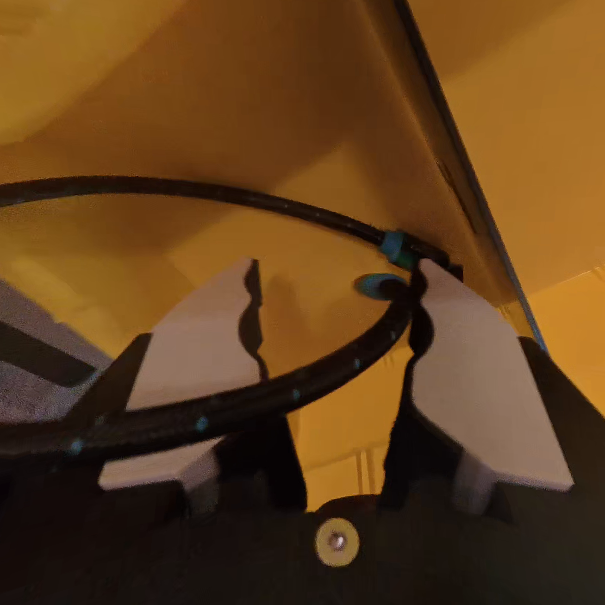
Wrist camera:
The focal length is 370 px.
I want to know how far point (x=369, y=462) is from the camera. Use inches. 7.4 inches
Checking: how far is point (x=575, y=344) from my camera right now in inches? 6.3 inches
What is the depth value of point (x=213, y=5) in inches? 4.8 inches
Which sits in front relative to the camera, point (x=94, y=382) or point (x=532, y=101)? Point (x=94, y=382)
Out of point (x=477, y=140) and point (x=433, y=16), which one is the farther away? Point (x=477, y=140)
